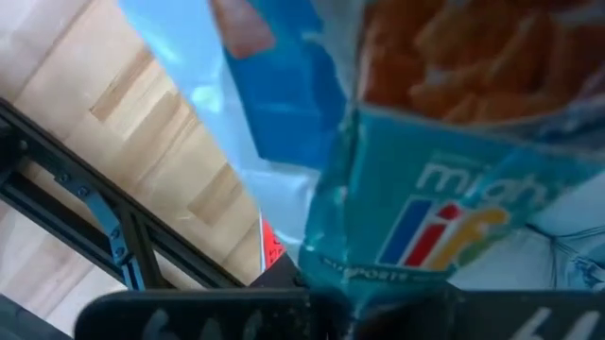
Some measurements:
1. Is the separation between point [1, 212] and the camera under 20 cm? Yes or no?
no
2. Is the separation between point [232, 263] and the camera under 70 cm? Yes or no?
yes
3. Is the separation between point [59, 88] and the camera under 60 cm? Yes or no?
yes
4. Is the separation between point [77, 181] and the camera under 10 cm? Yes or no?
no
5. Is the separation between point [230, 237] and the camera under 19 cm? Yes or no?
no
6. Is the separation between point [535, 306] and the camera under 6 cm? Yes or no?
yes
